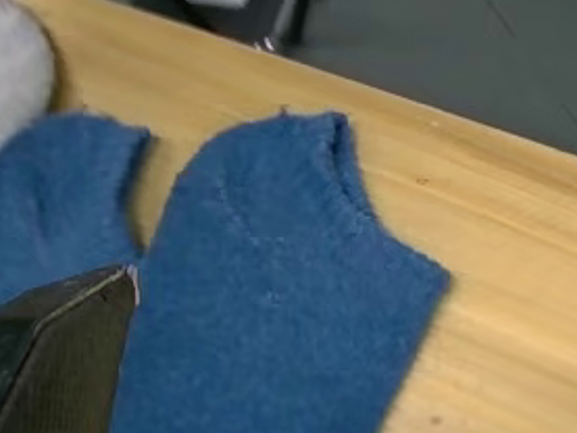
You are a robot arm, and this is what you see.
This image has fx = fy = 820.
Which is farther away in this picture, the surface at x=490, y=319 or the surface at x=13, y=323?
The surface at x=490, y=319.

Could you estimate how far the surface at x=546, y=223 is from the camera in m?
About 0.244 meters.

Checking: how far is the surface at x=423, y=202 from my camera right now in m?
About 0.254 meters.

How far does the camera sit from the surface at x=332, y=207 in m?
About 0.255 meters.

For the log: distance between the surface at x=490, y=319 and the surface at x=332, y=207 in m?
About 0.059 meters.

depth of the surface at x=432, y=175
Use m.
About 0.256 meters.

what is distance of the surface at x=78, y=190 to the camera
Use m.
About 0.285 meters.

